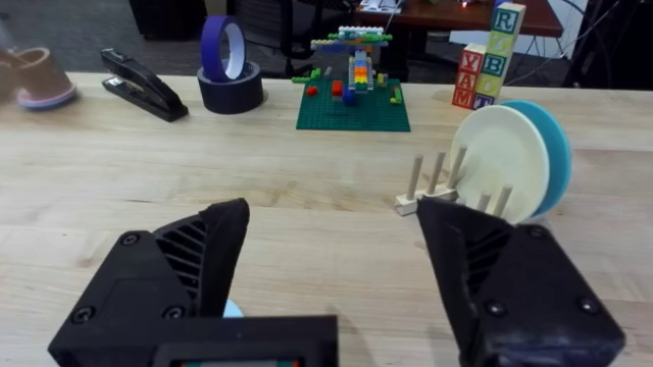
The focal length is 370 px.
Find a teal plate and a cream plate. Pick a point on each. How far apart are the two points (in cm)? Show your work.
Teal plate: at (547, 143), depth ≈ 32.3 cm
Cream plate: at (502, 159), depth ≈ 34.5 cm
Difference across the image ≈ 3.2 cm
Depth difference = 34.5 - 32.3 = 2.2 cm
Straight-line distance = √(difference across the image² + depth difference²) = √(3.2² + 2.2²) = 3.9 cm
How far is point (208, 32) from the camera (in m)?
0.497
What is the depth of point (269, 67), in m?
2.383
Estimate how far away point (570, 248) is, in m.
0.363
